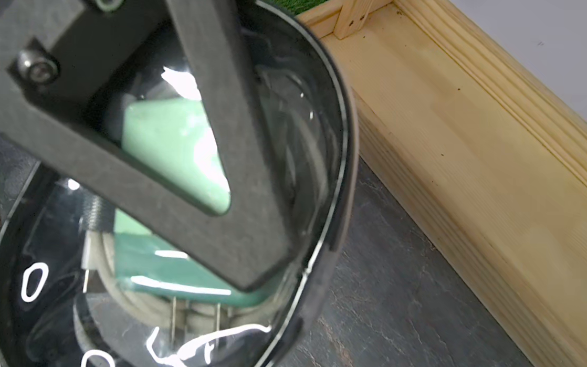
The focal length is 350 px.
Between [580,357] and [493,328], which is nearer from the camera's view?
[580,357]

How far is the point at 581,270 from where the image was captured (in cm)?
47.4

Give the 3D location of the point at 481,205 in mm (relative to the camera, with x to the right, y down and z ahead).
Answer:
(223, 27, 483)

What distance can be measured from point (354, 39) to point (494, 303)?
1.224ft

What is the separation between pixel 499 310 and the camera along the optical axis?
1.375ft

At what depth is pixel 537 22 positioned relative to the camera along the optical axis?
22.79 inches

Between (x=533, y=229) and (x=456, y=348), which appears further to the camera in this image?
(x=533, y=229)

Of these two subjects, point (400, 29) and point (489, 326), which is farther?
point (400, 29)

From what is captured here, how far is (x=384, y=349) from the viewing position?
38.8 centimetres

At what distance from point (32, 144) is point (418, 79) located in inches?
21.79

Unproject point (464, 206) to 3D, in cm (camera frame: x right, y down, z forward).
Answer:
(20.2, 2.8, 47.7)

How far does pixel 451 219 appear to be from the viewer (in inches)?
16.36

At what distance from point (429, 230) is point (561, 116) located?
226 mm

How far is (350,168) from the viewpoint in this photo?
76 mm

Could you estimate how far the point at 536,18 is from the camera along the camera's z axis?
0.579 metres

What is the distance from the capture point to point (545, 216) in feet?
1.625

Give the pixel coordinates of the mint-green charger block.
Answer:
(165,137)
